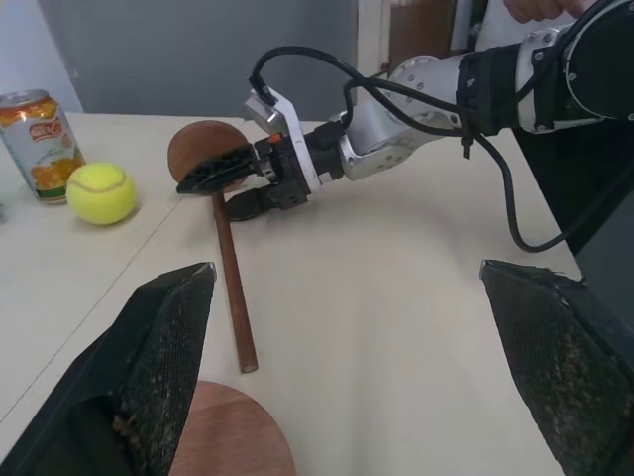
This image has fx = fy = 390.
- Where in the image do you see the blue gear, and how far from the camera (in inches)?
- blue gear not found
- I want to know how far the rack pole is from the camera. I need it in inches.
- not in this picture
